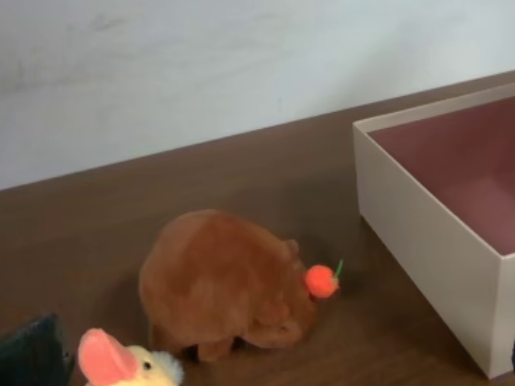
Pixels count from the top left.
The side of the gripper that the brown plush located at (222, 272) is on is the left.
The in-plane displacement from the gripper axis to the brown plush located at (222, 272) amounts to 4.4 centimeters left and 10.8 centimeters down.
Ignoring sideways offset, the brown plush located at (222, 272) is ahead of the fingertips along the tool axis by 15.7 centimeters.
